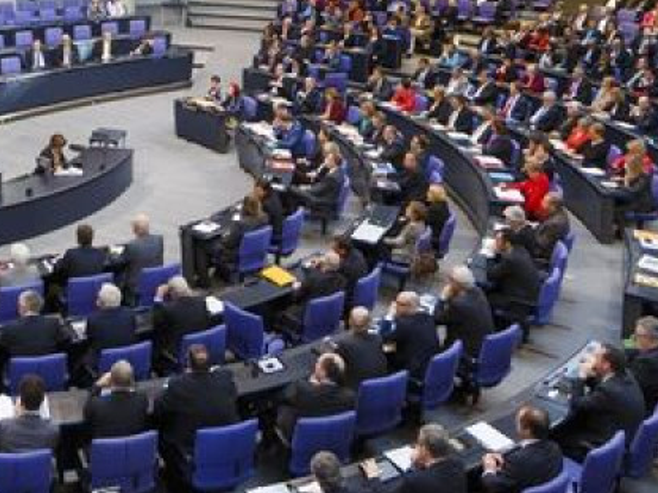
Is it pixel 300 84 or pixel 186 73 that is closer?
pixel 300 84

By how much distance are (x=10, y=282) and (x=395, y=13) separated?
1768cm

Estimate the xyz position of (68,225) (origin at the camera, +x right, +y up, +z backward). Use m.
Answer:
(-3.48, 0.27, -15.93)

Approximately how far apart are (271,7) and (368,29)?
878 centimetres

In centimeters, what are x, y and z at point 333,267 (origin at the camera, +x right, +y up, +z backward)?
(5, -20, -1157)

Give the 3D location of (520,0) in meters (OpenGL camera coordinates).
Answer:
(4.71, 6.02, -29.54)

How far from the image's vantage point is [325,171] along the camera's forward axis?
15736 mm

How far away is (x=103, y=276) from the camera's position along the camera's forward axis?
11.8 metres

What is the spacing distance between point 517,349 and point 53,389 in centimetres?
490

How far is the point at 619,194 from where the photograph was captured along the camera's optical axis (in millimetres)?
15142

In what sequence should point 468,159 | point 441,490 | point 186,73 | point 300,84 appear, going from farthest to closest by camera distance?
point 186,73
point 300,84
point 468,159
point 441,490

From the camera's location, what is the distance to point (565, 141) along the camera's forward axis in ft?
57.9

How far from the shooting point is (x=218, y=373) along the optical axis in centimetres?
876

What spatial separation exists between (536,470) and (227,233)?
256 inches

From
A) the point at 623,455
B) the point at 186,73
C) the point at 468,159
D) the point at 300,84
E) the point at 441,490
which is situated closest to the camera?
the point at 441,490

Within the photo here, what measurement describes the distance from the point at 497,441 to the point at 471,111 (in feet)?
36.9

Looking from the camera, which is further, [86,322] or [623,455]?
[86,322]

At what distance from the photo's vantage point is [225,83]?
86.7 feet

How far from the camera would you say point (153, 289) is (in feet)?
38.8

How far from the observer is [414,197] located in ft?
50.6

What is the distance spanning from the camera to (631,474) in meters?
8.90

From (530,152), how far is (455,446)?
26.6ft

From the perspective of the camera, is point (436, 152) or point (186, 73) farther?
point (186, 73)
